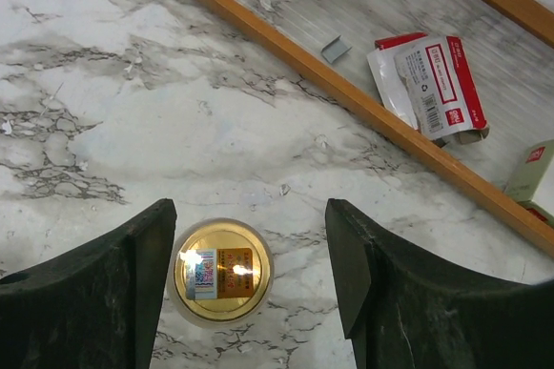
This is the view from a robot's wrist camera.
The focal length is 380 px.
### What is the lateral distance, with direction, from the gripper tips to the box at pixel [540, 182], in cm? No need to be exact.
right: 18 centimetres

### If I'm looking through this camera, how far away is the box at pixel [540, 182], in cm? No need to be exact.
24 centimetres

